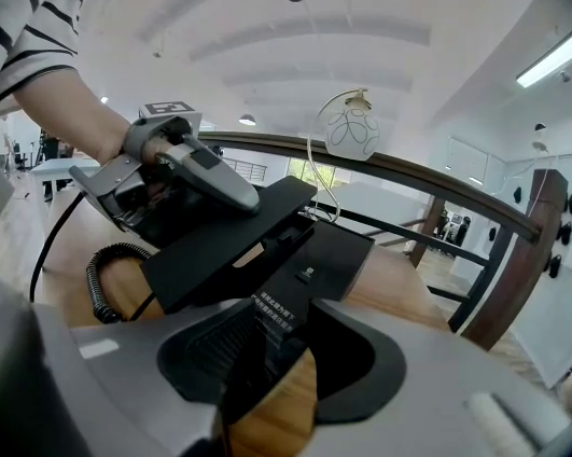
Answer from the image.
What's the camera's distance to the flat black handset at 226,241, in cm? Depth: 12.8 centimeters.
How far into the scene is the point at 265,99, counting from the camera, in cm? Roughly 464.0 centimeters from the viewpoint.
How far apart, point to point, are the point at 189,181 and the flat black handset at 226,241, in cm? About 6.6 centimeters, straight-line.
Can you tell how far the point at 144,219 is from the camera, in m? Approximately 0.132 meters.
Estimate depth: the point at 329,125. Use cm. About 33.9 centimeters.
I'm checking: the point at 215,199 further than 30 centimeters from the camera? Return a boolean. false
